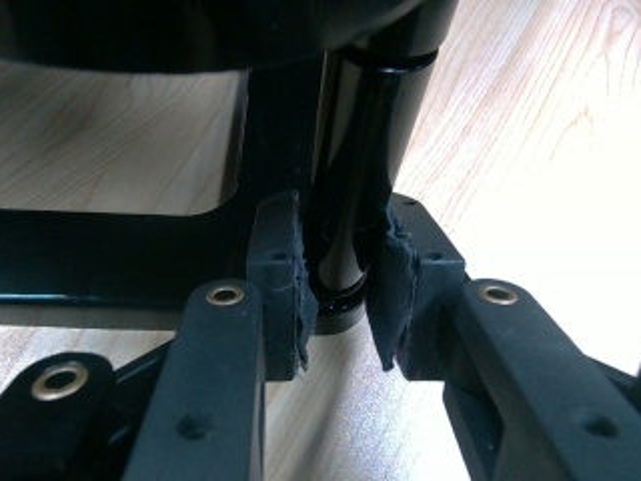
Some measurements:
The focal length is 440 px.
(1) How much deeper does the surface at <439, 75> sit in the image than the surface at <219, 265> (m)? Format: JSON
Solution: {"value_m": 0.085}
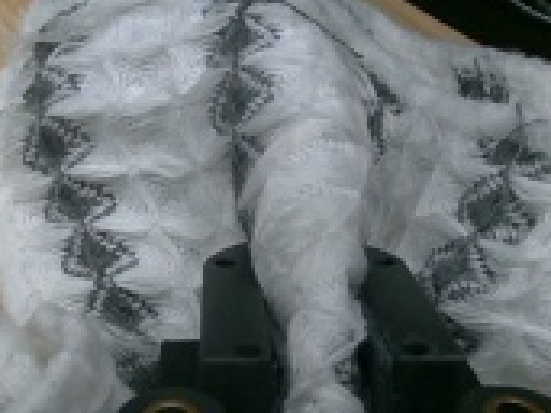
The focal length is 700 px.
(2) How much deeper does the surface at <410, 230> sit in the image than the surface at <275, 372> (m)? Format: JSON
Solution: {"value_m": 0.027}
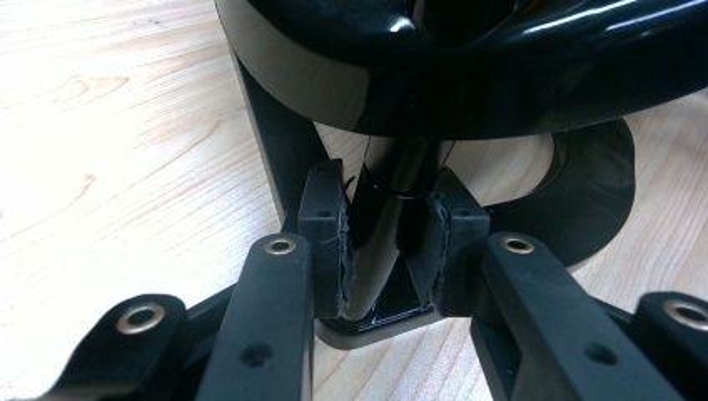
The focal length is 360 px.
(3) How much deeper does the surface at <301, 139> sit in the image than the surface at <324, 89> (m)? Format: JSON
Solution: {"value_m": 0.099}
